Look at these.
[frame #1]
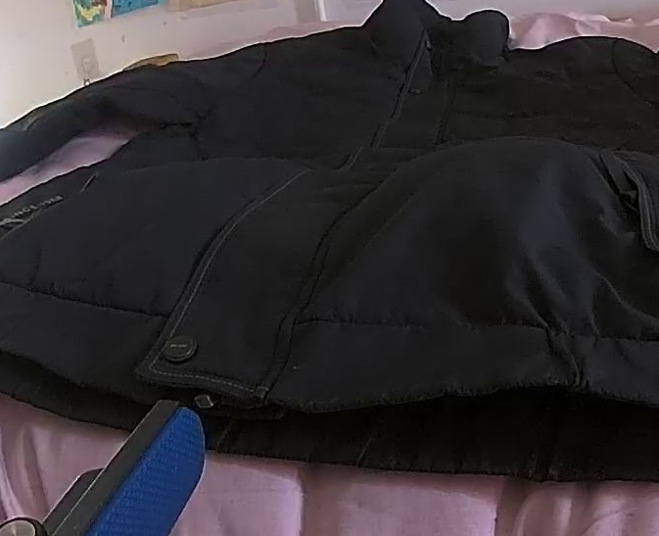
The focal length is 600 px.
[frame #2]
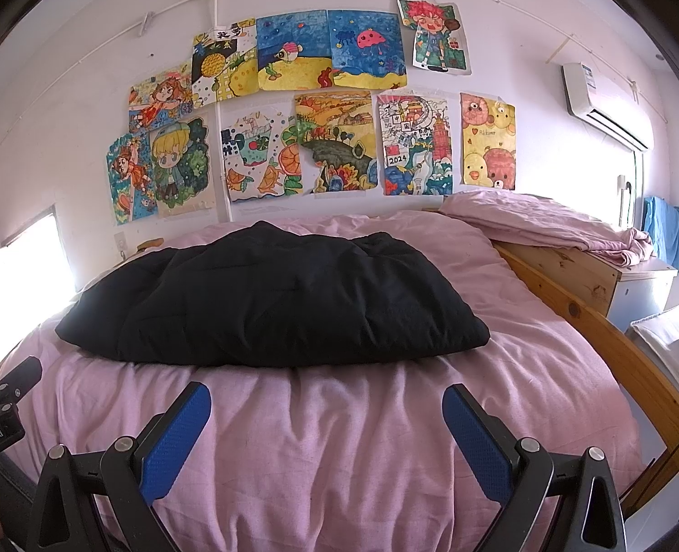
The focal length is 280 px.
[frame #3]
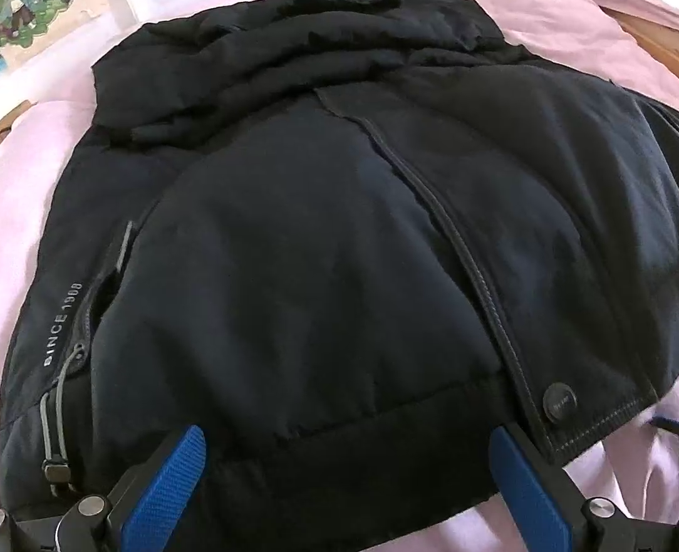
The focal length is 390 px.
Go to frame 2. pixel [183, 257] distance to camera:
351 millimeters.
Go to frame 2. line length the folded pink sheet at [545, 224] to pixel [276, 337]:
550 millimeters.
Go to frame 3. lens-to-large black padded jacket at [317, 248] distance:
132 millimeters.
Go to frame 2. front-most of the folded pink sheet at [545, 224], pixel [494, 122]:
The folded pink sheet at [545, 224].
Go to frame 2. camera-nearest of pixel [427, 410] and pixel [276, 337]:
Pixel [427, 410].
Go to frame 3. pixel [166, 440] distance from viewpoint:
92 millimeters.
